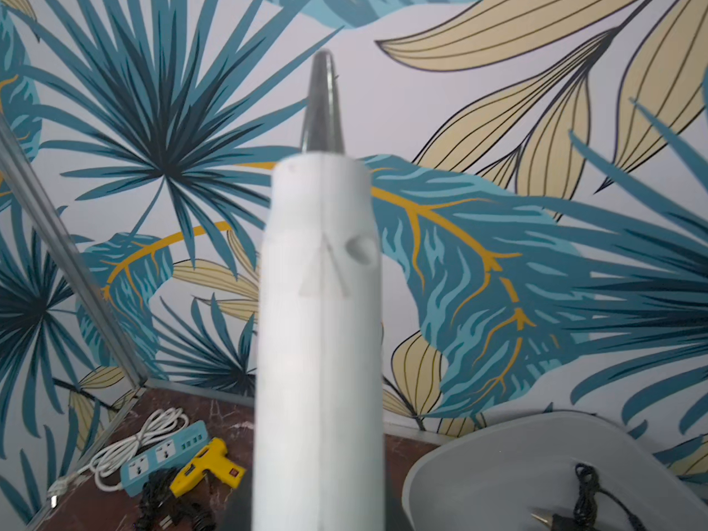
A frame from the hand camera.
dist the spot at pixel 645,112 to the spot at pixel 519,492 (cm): 48.5
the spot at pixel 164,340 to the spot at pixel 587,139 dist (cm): 79.0
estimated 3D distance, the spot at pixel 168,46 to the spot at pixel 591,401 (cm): 73.0
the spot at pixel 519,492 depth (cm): 57.9
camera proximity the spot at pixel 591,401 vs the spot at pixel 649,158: spot at pixel 649,158
